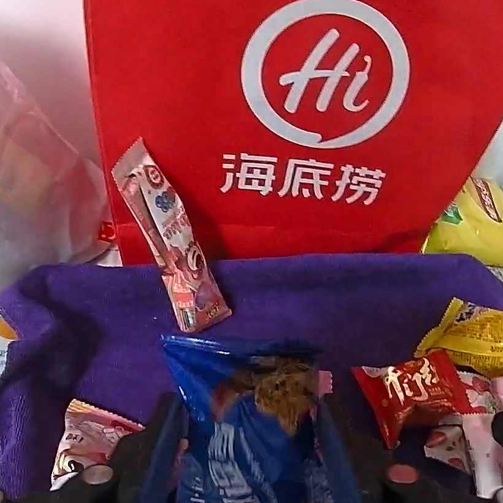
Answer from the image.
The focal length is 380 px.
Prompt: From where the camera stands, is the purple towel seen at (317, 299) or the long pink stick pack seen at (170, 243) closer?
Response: the long pink stick pack

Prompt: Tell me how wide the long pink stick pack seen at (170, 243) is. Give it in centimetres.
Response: about 2.4 cm

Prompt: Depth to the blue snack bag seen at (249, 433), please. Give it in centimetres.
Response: about 10.7 cm

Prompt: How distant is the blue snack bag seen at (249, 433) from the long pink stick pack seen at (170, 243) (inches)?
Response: about 4.2 in

